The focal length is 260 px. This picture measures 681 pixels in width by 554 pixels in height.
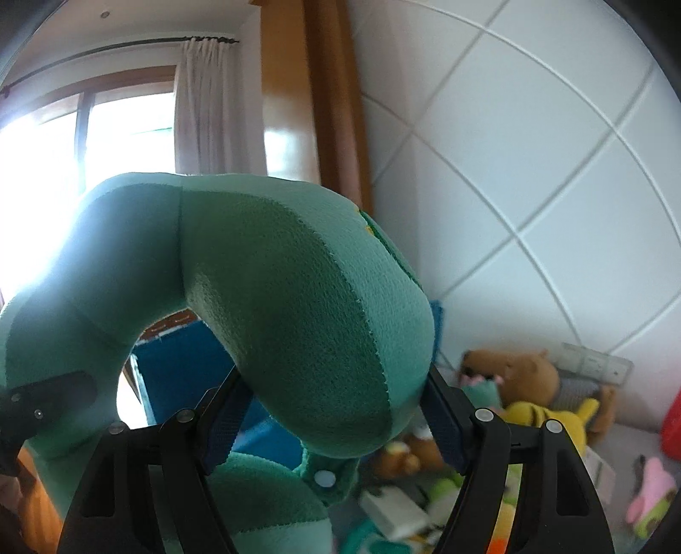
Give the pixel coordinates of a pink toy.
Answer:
(653, 490)

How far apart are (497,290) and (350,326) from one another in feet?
2.174

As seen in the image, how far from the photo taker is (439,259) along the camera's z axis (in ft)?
2.287

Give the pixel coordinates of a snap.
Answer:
(324, 478)

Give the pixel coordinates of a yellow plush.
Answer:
(570, 423)

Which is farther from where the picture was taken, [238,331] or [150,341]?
[150,341]

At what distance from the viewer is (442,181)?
2.017ft

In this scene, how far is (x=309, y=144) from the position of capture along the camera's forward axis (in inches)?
27.94

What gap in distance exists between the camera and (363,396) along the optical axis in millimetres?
78

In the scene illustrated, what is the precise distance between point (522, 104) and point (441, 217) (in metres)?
0.395

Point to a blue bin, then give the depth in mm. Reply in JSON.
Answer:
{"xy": [179, 362], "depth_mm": 506}

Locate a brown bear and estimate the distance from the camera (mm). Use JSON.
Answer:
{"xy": [517, 373], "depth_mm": 475}

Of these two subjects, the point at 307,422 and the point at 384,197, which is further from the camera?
the point at 384,197

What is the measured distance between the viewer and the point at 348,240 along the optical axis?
3.13 inches

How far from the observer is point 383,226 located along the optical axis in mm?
802

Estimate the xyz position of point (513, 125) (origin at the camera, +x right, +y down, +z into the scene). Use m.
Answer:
(0.419, -0.388, 0.419)

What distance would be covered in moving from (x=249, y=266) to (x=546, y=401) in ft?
2.119

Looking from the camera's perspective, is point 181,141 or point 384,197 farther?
point 181,141

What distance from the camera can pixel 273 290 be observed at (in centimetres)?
7.9

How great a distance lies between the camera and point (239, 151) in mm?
1303

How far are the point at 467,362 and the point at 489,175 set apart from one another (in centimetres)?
47.3

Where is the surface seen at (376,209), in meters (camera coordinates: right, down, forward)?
(0.131, -0.257, 0.800)
